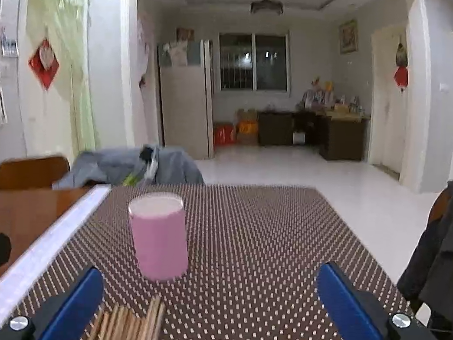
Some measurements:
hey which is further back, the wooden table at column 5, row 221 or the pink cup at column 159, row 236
wooden table

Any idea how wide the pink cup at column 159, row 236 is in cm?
8.0

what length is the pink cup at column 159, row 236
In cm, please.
13.7

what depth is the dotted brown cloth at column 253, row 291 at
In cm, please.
36.1

